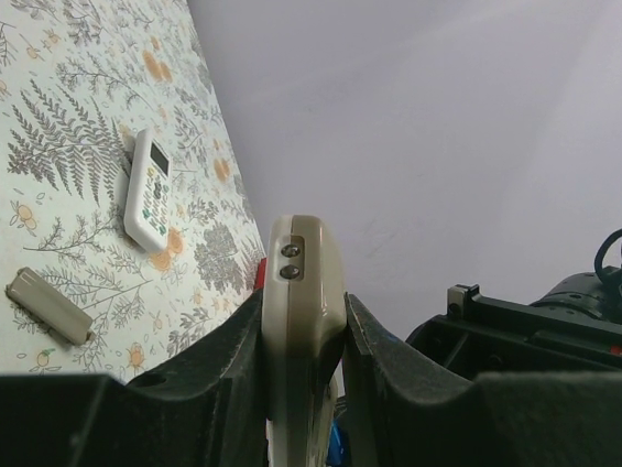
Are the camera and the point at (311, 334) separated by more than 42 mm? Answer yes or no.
Yes.

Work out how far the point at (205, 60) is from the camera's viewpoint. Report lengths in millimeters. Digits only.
793

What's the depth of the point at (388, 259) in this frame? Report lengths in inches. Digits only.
31.5

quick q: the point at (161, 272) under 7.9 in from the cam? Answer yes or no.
No.

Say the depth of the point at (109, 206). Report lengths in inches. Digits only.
14.4

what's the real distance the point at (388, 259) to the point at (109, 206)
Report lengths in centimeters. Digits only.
54.2

